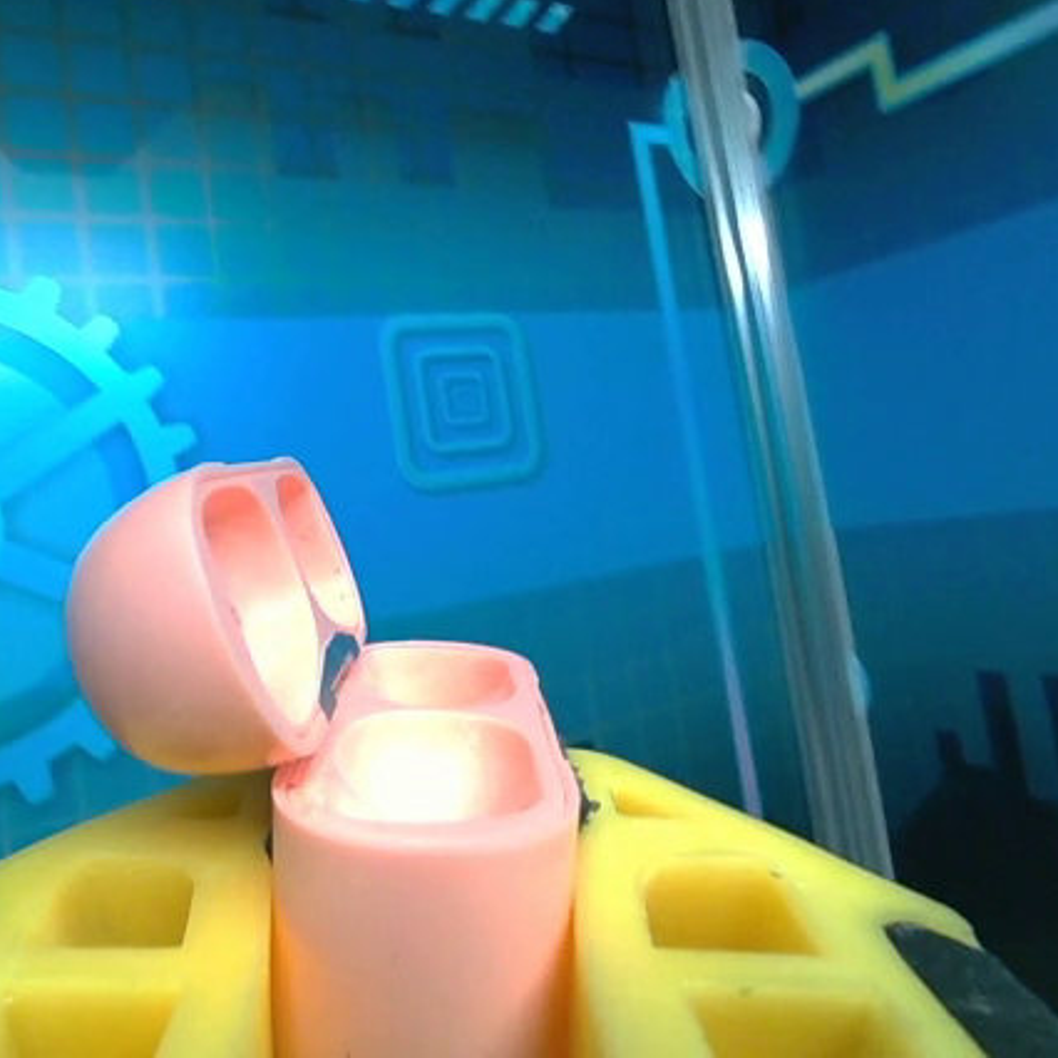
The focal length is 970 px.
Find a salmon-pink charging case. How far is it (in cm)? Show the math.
Position in the image: (214, 592)
Edges: (166, 481), (261, 767)
Apparent size = sqrt((261 - 166)^2 + (767 - 481)^2) = 301 px
Actual size ≈ 2.4 cm
Distance from the camera = focal length * actual size / apparent size = 970 * 2.4 / 301 = 7.7 cm
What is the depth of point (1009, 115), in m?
0.61
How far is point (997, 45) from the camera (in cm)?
61.0
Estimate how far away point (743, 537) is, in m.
0.75
